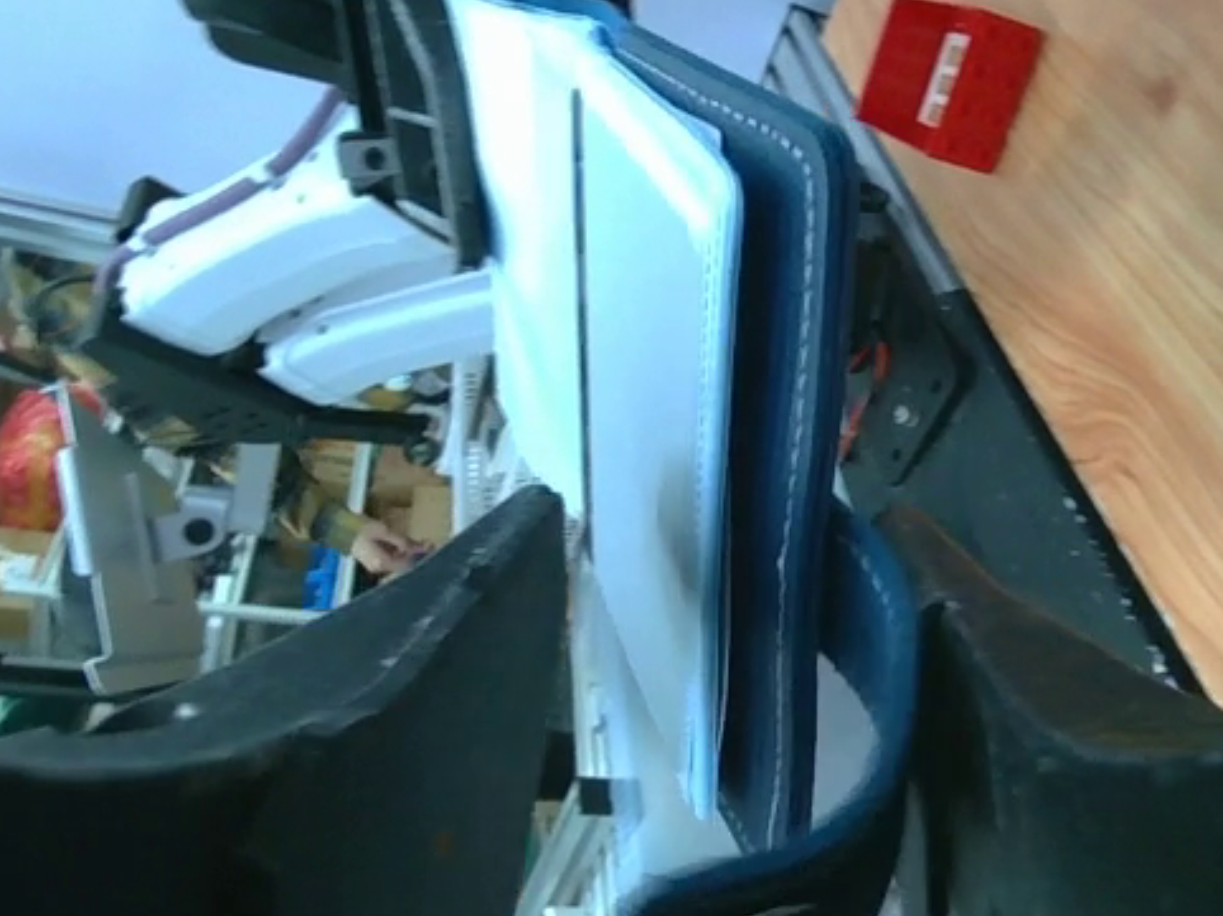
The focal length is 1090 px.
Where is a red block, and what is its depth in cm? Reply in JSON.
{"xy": [960, 54], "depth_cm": 46.0}
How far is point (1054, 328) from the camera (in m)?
0.414
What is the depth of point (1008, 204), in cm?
45.8
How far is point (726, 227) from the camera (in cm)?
10.6
